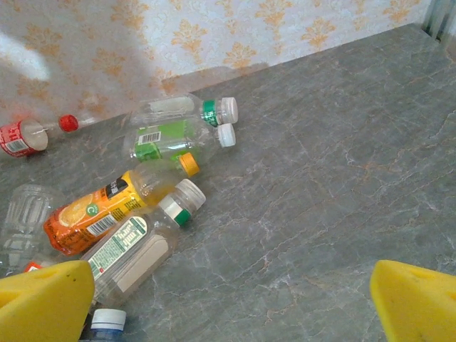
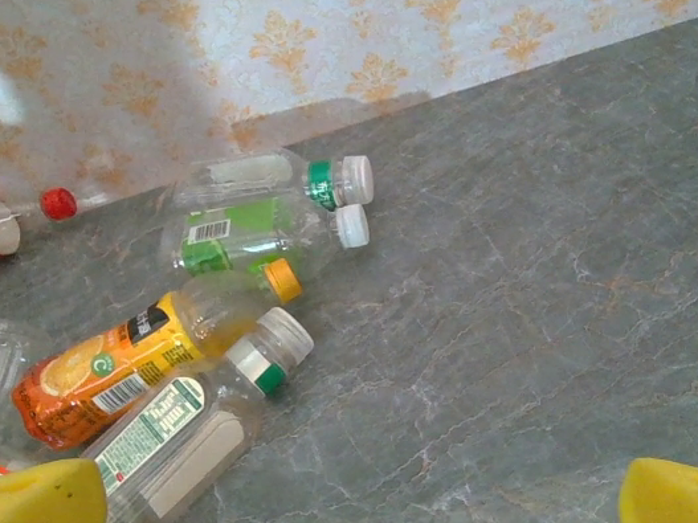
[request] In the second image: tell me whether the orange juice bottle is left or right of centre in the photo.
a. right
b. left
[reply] b
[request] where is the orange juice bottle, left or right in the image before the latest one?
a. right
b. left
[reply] b
